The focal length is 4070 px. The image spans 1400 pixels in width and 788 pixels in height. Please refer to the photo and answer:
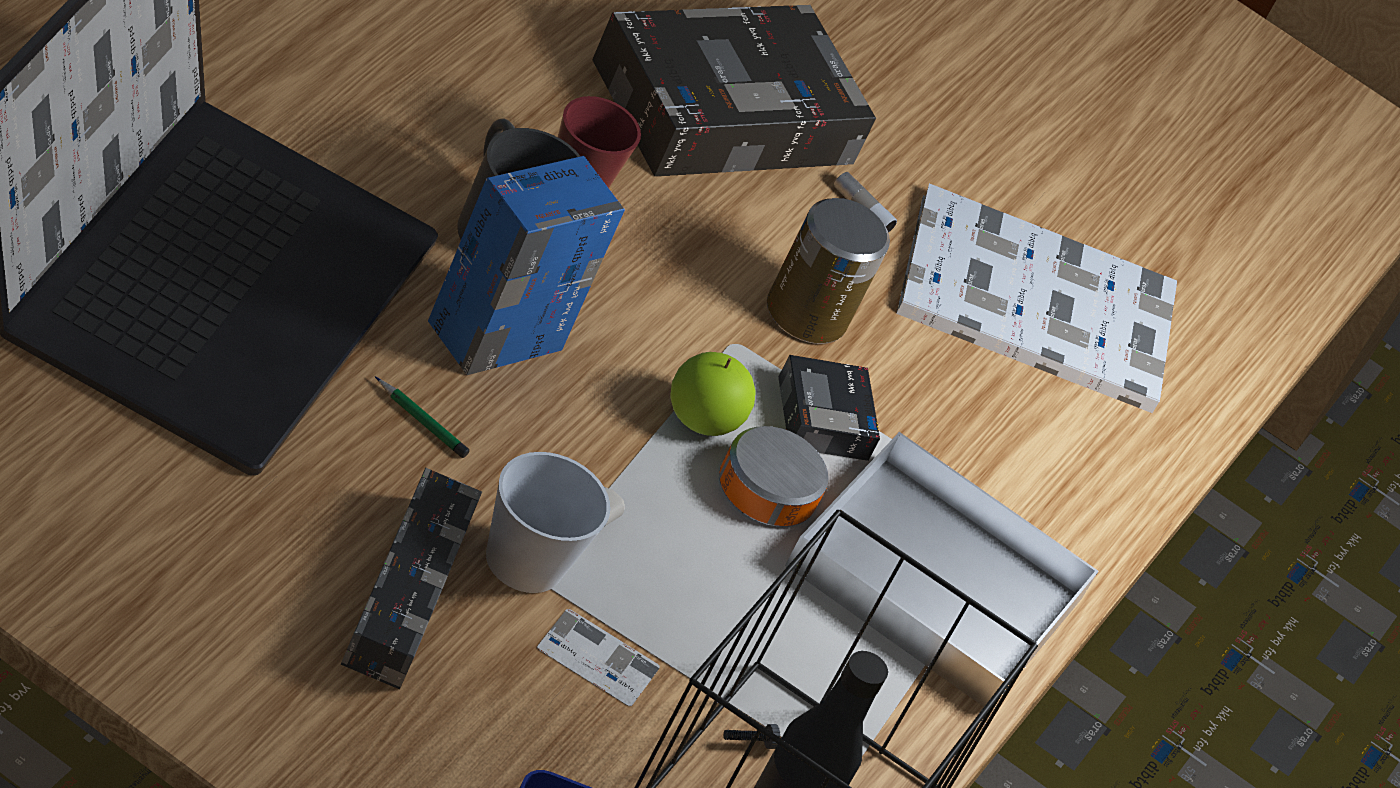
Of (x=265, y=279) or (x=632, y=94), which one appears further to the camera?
(x=632, y=94)

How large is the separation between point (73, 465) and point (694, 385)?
52.0cm

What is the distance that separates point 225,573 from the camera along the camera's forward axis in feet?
10.08

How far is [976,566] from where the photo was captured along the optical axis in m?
3.34

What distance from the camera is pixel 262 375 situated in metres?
3.21

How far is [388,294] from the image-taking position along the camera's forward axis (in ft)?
10.89

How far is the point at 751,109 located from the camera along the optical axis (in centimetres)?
355.9

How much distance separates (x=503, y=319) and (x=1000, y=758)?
1.23 meters

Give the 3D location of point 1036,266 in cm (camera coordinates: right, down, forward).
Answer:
(29.9, -11.3, 361.2)

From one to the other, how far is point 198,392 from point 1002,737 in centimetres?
69.0

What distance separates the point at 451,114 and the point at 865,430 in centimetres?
46.8

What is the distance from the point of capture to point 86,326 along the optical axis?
10.435 feet

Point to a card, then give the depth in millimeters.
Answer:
(598,657), 3138 millimeters

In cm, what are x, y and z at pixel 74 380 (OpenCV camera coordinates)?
(-48.5, -1.0, 315.5)

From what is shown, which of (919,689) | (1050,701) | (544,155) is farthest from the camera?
(1050,701)

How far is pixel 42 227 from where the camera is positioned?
10.404 feet

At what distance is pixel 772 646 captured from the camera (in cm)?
320.7

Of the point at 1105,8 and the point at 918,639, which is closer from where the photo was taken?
the point at 918,639

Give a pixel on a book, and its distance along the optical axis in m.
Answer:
(1039, 298), 3.583 m
